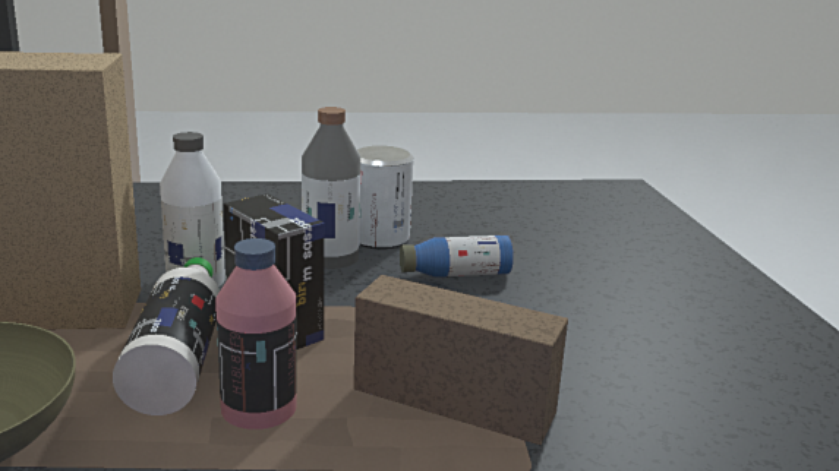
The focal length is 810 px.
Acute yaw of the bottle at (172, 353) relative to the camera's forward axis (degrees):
6 deg
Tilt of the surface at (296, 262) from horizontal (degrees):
90 deg
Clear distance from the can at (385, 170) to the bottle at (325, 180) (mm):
13 millimetres
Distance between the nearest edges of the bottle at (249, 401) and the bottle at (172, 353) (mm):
16 millimetres
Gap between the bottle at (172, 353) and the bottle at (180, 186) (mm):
15 millimetres
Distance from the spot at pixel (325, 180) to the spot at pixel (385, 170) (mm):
86 millimetres
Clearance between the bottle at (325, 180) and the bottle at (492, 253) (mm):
53 millimetres
